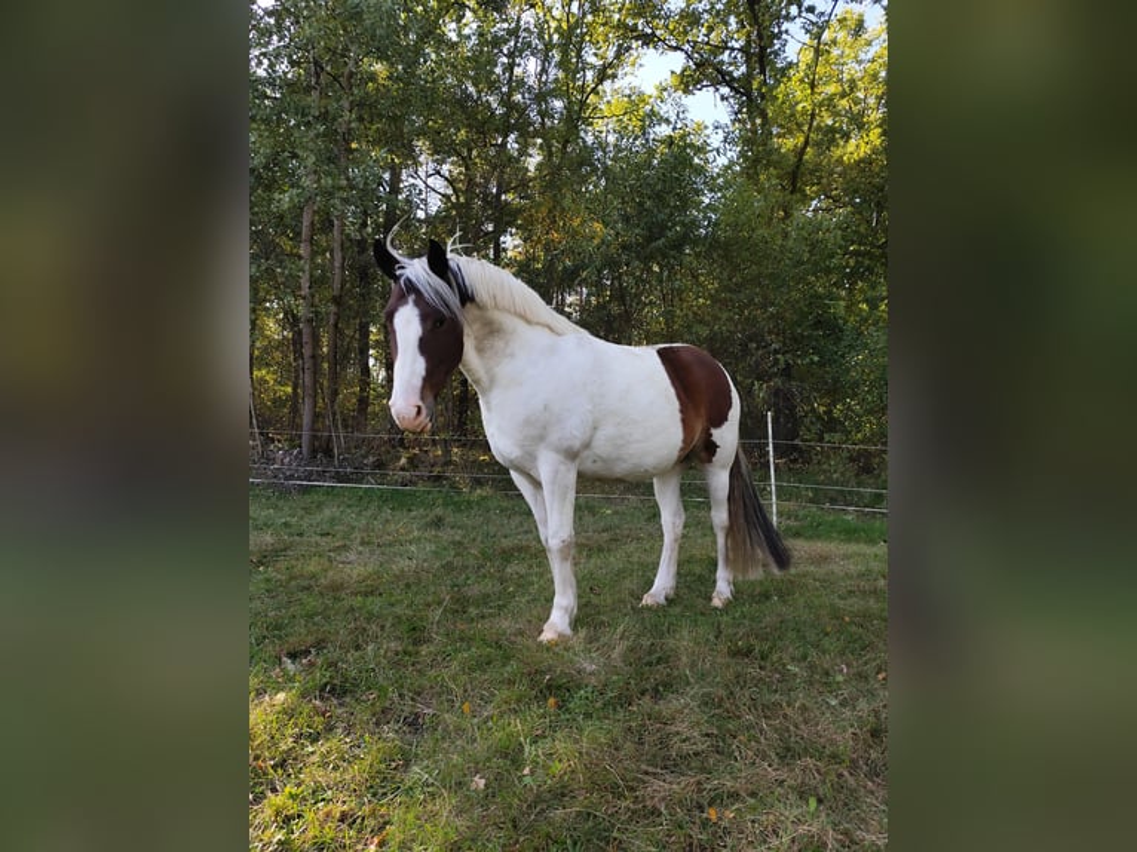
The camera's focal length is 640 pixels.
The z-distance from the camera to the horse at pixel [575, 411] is 2.65 meters.
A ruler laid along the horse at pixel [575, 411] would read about 2.17 meters.
